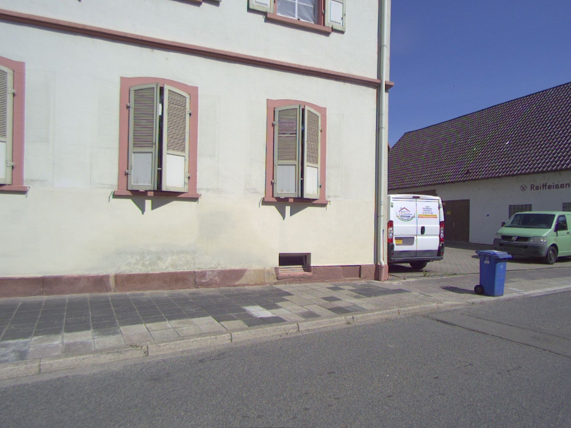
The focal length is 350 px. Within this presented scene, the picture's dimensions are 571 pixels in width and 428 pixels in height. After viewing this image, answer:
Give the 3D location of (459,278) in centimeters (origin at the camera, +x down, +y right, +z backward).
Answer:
(156, 437, -905)

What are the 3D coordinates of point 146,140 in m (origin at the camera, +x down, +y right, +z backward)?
(-1.27, -2.52, -6.26)

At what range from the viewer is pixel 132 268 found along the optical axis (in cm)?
635

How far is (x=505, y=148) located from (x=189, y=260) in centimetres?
2130

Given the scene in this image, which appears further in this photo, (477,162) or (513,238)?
(477,162)

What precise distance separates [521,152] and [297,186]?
18.0 meters

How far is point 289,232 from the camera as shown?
7.59m

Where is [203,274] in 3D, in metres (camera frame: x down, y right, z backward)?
(1.13, -1.60, -6.80)

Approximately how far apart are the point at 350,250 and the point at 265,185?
2515 millimetres

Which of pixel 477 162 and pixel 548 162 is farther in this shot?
pixel 477 162

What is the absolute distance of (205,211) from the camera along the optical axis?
6.89m

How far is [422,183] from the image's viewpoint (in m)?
25.9

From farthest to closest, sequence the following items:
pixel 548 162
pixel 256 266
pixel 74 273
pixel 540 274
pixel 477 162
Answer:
pixel 477 162
pixel 548 162
pixel 540 274
pixel 256 266
pixel 74 273

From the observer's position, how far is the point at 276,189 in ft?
24.2

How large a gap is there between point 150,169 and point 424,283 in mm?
6403

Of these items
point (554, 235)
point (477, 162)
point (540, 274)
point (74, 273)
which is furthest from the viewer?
point (477, 162)

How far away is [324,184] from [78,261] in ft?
16.7

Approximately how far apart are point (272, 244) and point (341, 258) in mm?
1720

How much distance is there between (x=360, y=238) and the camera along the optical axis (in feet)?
27.3

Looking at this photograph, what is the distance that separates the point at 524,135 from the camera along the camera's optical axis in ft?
69.1

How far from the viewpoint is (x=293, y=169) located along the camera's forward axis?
736 cm

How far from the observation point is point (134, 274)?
6308 mm

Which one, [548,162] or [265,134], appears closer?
[265,134]
